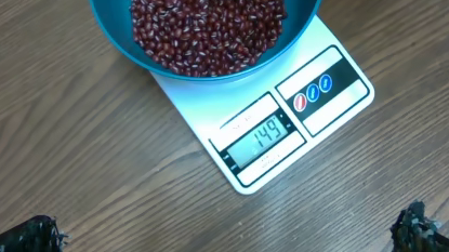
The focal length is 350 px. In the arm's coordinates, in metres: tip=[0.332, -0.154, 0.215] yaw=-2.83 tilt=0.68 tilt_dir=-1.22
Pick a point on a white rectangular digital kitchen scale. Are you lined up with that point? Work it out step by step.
White rectangular digital kitchen scale: pixel (342, 107)
Spot straight below the gripper: (235, 206)
Gap right in the image ~ 0.093 m
Gap up in the image ~ 0.087 m
Image right, in the arm's axes = (cos(yaw), sin(yaw)) = (cos(-2.83), sin(-2.83)) = (-0.952, -0.307)
Image up, in the arm's axes = (-sin(yaw), cos(yaw)) = (0.307, -0.952)
Move = gap right * image right + gap up * image up = 0.093 * (-0.952, -0.307) + 0.087 * (0.307, -0.952) = (-0.062, -0.111) m
Goal = tip + move = (0.332, -0.154) + (-0.062, -0.111) = (0.270, -0.265) m
Distance to move = sqrt((-0.062)**2 + (-0.111)**2) = 0.127 m
Lined up (within 0.02 m)? 0.127 >= 0.02, so no
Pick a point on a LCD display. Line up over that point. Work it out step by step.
LCD display: pixel (263, 138)
Spot straight below the gripper: (235, 206)
Gap right in the image ~ 0.023 m
Gap up in the image ~ 0.058 m
Image right, in the arm's axes = (cos(yaw), sin(yaw)) = (cos(-2.83), sin(-2.83)) = (-0.952, -0.307)
Image up, in the arm's axes = (-sin(yaw), cos(yaw)) = (0.307, -0.952)
Move = gap right * image right + gap up * image up = 0.023 * (-0.952, -0.307) + 0.058 * (0.307, -0.952) = (-0.004, -0.062) m
Goal = tip + move = (0.332, -0.154) + (-0.004, -0.062) = (0.328, -0.216) m
Distance to move = sqrt((-0.004)**2 + (-0.062)**2) = 0.062 m
Lined up before the move (within 0.02 m)? 0.062 >= 0.02, so no
